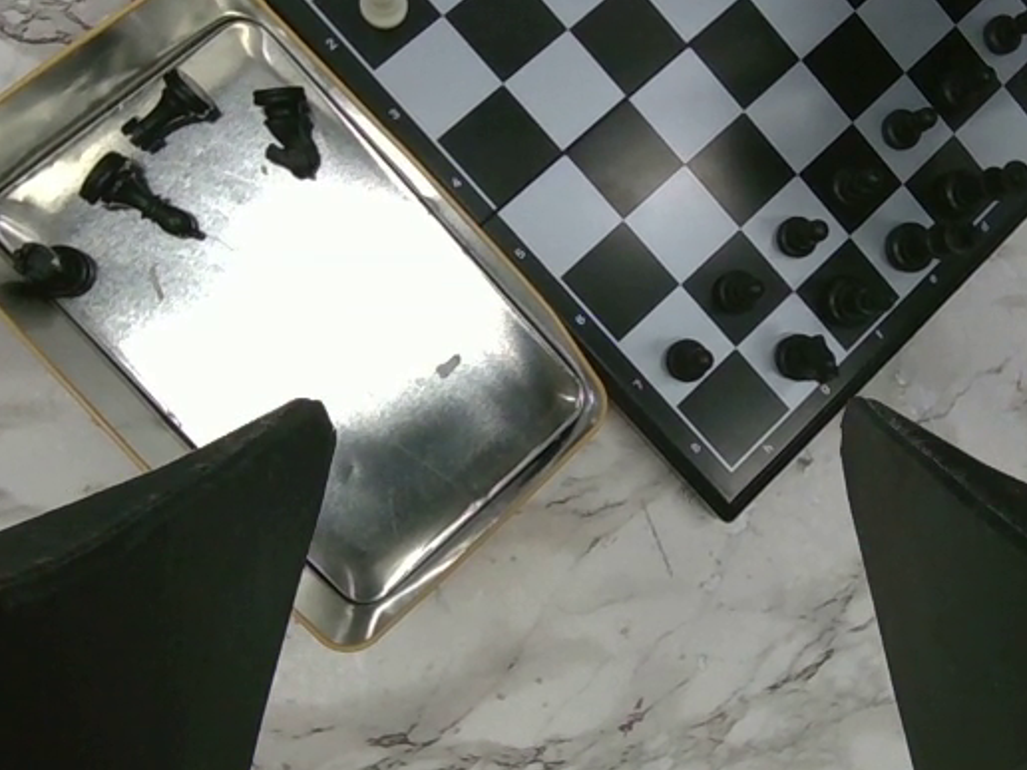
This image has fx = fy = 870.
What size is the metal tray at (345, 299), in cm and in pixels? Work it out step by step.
Physical size ~ 20.2 cm
Edges: (45, 64), (484, 534)
Size in the image = sqrt((484 - 45)**2 + (534 - 64)**2) = 643 px
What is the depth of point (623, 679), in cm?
32.5
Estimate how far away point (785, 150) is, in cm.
32.9
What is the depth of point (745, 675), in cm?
33.5
